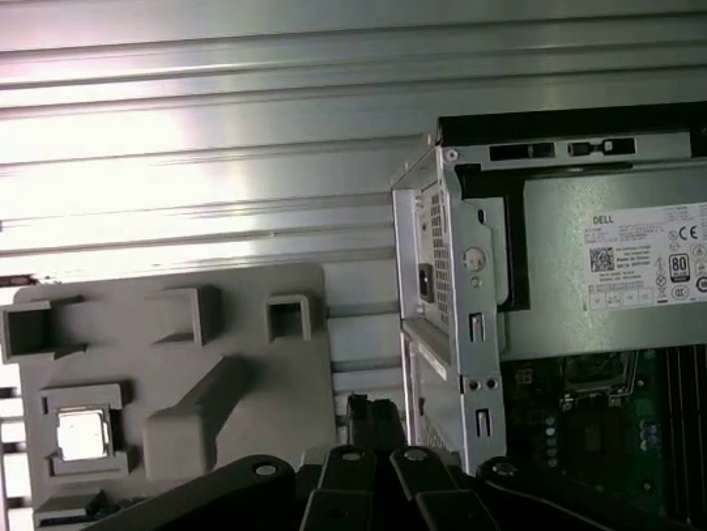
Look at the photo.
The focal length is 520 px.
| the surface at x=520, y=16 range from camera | 15 inches |
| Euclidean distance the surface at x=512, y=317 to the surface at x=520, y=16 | 10 inches |
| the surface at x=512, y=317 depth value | 9 inches |
